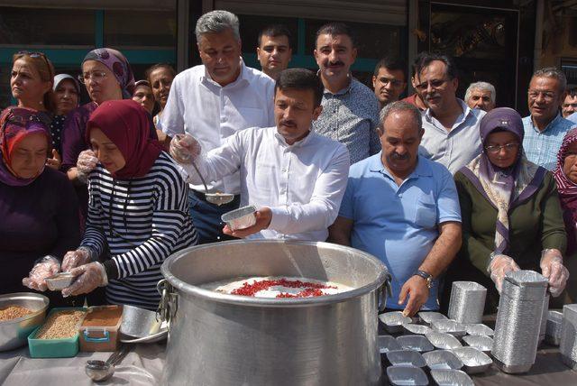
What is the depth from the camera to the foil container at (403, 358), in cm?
129.7
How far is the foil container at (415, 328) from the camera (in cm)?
150.8
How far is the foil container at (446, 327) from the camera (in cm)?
151.3
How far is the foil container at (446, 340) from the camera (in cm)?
142.8
